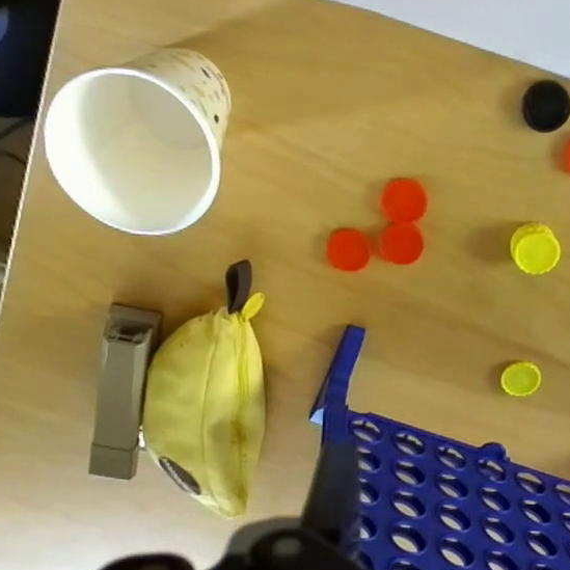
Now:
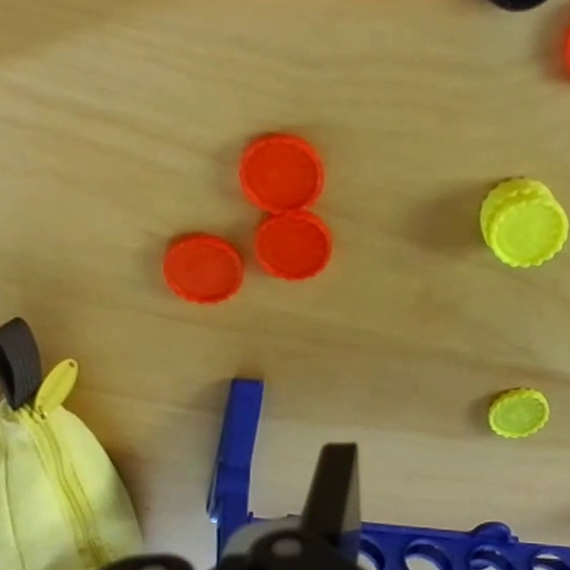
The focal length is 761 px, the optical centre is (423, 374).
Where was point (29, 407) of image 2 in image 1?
[238, 313]
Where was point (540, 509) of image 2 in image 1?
[529, 459]
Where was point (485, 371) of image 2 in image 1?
[502, 344]
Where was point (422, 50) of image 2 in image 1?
[490, 145]
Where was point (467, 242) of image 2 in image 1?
[501, 258]
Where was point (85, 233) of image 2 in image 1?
[290, 219]
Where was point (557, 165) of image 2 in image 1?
[557, 218]
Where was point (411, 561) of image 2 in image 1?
[439, 457]
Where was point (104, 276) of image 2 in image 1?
[292, 246]
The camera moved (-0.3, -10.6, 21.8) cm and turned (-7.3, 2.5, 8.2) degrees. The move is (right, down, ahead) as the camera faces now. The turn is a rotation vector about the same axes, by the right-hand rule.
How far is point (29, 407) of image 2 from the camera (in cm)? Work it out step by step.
Same point in image 1: (238, 313)
Lens distortion: small
With the camera's turn undone = (238, 313) rotated by (7.3, -2.5, -8.2) degrees = (185, 243)
Disparity in y = 243 − 407 = -164 px
Pixels from centre = 243 − 374 = -131 px
Depth = (focal length × move down − pixels from centre × move ahead) / disparity = (761 × (-10.6) − (-131) × 21.8) / (-164) = (-8066.6 − (-2855.8)) / (-164) = -5210.8 / (-164) = 31.8 cm
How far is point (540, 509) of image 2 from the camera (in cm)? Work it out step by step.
Same point in image 1: (529, 459)
Lens distortion: small
With the camera's turn undone = (529, 459) rotated by (7.3, -2.5, -8.2) degrees = (499, 348)
Disparity in y = 348 − 509 = -161 px
Pixels from centre = 348 − 374 = -26 px
Depth = (focal length × move down − pixels from centre × move ahead) / disparity = (761 × (-10.6) − (-26) × 21.8) / (-161) = (-8066.6 − (-566.8)) / (-161) = -7499.8 / (-161) = 46.6 cm
